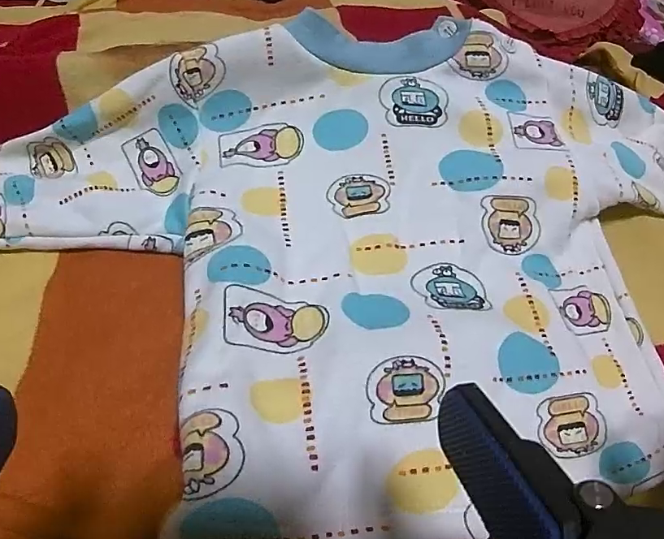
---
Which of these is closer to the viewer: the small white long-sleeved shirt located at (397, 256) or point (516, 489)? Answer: point (516, 489)
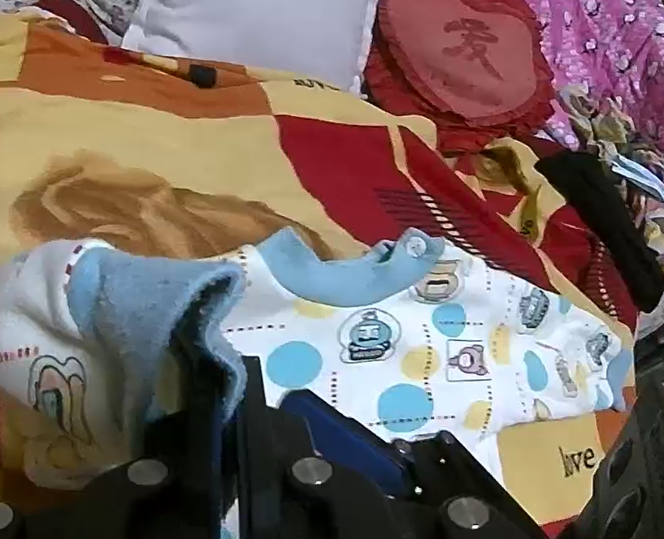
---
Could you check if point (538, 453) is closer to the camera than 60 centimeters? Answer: Yes
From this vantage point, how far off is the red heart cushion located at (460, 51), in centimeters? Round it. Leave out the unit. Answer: 78
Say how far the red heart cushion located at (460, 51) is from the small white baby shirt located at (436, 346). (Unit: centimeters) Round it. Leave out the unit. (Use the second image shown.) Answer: 64
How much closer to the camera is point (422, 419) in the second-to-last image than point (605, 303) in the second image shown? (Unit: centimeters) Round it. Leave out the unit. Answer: 47
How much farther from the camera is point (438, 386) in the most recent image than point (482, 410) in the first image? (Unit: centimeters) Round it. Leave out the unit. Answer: 21
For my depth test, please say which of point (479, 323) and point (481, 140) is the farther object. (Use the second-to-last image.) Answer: point (481, 140)
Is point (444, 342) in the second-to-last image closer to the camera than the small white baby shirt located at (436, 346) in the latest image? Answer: Yes
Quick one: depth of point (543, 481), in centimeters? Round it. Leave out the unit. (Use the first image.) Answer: 8
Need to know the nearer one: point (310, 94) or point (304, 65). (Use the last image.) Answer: point (310, 94)
